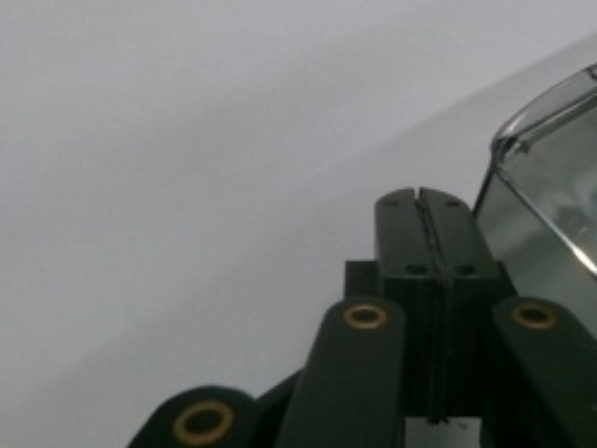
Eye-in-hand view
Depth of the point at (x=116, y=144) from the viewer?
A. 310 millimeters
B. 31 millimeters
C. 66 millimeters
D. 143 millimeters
D
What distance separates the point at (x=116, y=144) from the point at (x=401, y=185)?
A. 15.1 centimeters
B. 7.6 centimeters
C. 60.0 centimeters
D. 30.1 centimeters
B
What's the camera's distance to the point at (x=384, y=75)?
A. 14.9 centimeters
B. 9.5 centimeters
A
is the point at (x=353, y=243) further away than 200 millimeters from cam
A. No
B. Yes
A
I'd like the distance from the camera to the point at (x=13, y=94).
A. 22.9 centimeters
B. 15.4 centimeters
B
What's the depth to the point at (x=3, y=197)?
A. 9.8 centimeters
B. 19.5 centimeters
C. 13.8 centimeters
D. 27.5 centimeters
C
